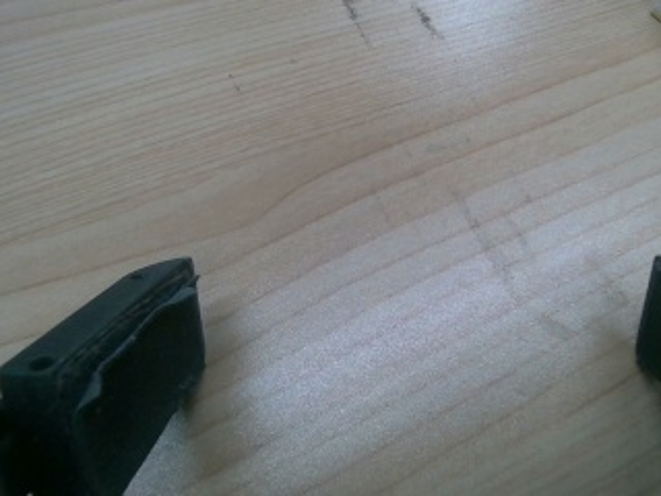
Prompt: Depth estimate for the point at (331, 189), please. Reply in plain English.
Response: Seen from the camera, the point at (331, 189) lies at a depth of 11.7 centimetres.

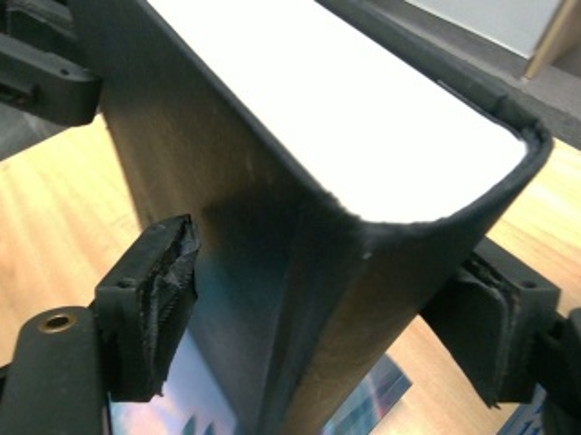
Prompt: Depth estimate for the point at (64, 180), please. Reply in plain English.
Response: Seen from the camera, the point at (64, 180) lies at a depth of 36.9 centimetres.

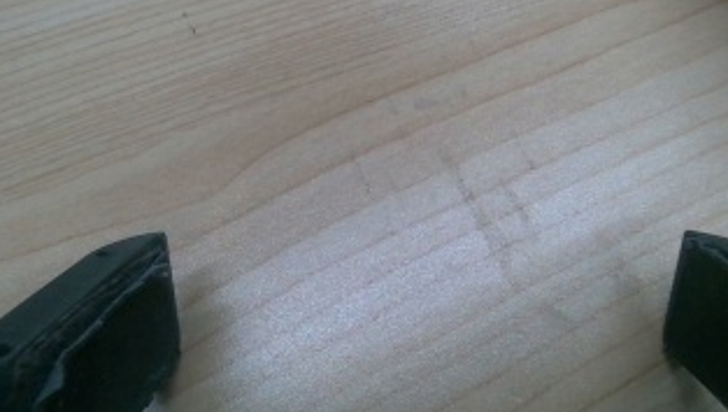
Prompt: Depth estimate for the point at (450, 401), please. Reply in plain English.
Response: Seen from the camera, the point at (450, 401) lies at a depth of 9.3 centimetres.

